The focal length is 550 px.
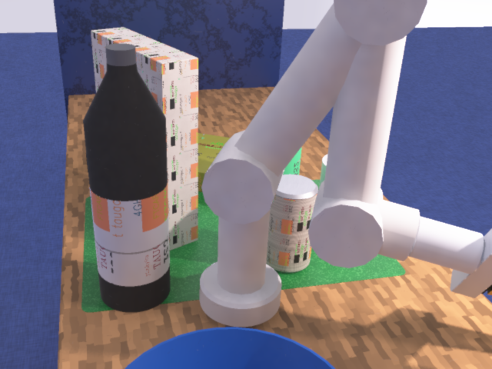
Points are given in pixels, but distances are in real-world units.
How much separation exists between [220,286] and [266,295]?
2.25 inches

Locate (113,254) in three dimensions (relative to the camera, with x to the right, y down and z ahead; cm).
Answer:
(-15.2, 8.0, 62.5)

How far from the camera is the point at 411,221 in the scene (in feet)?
1.87

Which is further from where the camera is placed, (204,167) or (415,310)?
(204,167)

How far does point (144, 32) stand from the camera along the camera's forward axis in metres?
1.33

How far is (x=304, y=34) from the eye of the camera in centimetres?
510.7

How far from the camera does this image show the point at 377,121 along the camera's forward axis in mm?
521

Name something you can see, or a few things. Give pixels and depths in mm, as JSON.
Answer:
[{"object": "can", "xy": [290, 224], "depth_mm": 705}]

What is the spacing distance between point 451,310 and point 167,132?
1.397 ft

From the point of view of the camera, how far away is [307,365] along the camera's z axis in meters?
0.56

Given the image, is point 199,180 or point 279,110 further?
point 199,180

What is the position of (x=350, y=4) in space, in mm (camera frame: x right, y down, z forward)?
(89, -152, 463)

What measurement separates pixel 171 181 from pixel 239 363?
0.26m

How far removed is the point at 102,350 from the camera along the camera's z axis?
1.985 ft

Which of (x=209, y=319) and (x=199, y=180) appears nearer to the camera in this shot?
(x=209, y=319)

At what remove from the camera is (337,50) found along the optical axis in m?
0.49

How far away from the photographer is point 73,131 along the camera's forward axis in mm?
1151

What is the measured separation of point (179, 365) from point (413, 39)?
5.10 metres
